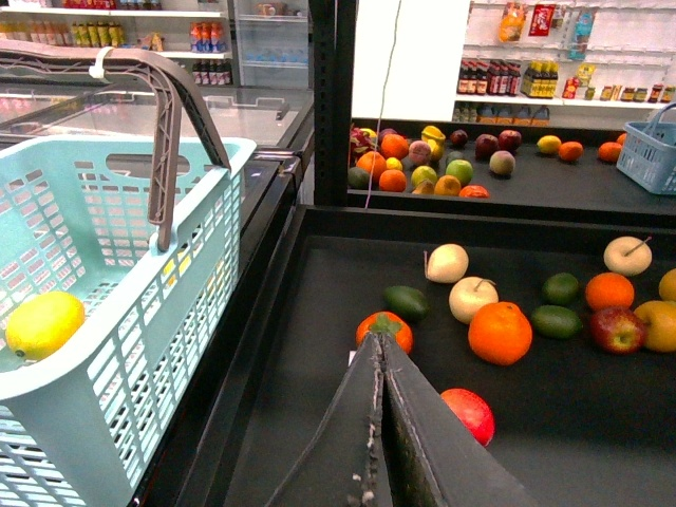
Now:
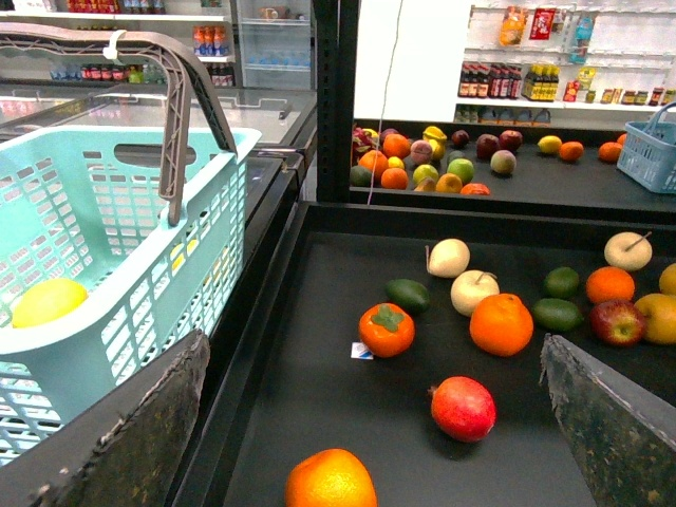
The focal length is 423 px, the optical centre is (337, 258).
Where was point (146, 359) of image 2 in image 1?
[136, 387]
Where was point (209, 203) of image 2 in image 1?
[202, 220]
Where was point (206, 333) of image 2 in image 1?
[200, 349]
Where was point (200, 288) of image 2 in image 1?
[193, 307]
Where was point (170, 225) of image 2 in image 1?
[160, 251]
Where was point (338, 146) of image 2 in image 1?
[335, 149]
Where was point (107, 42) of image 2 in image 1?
[93, 60]
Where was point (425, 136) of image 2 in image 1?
[423, 136]
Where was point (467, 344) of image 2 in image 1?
[465, 353]
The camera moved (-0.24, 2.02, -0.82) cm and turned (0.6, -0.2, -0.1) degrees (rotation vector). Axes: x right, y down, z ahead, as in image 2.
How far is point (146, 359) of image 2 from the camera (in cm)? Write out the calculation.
Match in image 1: (136, 387)
Lens distortion: small
With the camera's turn undone = (136, 387) rotated by (-0.6, 0.2, 0.1) degrees = (137, 391)
Disparity in y = 391 - 359 = 32 px
Pixels from centre = 391 - 258 = 133 px
Depth = (focal length · move down - pixels from centre · move ahead) / disparity = (423 · 2.02 - 133 · (-0.82)) / 32 = (854.46 - (-109.06)) / 32 = 963.52 / 32 = 30.1 cm
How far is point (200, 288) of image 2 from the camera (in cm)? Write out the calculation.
Match in image 1: (193, 307)
Lens distortion: small
With the camera's turn undone = (193, 307) rotated by (-0.6, 0.2, 0.1) degrees = (194, 311)
Disparity in y = 311 - 288 = 23 px
Pixels from centre = 311 - 258 = 53 px
Depth = (focal length · move down - pixels from centre · move ahead) / disparity = (423 · 2.02 - 53 · (-0.82)) / 23 = (854.46 - (-43.46)) / 23 = 897.92 / 23 = 39.0 cm
